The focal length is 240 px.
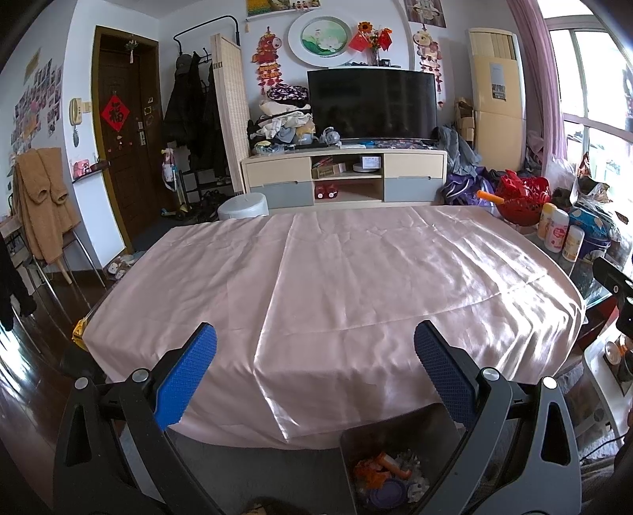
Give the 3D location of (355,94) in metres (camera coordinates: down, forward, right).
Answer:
(-1.306, 1.653, 0.310)

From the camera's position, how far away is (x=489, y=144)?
1.474 m

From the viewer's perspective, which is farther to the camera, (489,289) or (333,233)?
(333,233)

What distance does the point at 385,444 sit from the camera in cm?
41.7

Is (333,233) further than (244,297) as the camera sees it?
Yes

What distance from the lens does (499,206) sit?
565 millimetres

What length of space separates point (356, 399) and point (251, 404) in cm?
14.9

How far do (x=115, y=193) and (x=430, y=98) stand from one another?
287.3 centimetres

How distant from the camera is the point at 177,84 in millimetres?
1523

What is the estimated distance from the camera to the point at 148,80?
1.523m

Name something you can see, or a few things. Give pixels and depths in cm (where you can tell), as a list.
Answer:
- pink cloth (336, 277): 42.2 cm
- dark bin (395, 467)

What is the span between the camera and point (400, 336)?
29.4 cm

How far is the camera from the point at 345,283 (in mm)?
405

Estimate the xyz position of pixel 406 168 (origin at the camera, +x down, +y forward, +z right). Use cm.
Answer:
(-60.5, 155.3, 62.1)

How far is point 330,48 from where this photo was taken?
1.541 meters

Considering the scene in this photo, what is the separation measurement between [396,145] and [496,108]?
1.004 metres

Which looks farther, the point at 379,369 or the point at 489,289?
the point at 489,289

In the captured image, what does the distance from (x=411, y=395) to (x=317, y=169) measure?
160.9 cm
